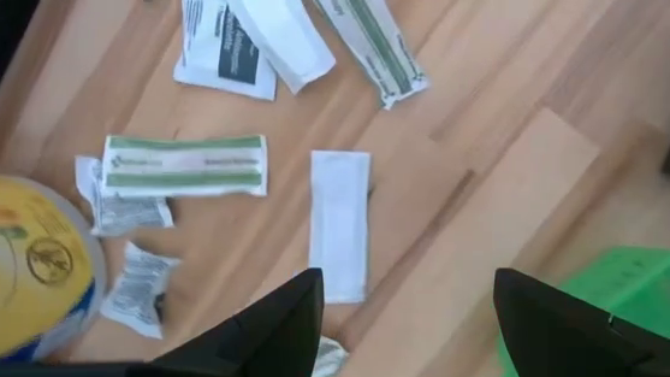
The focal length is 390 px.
To grasp the plain white strip, the jaws have to slide left.
The along-axis distance from the fingertips to the plain white strip works out to 0.112 metres.
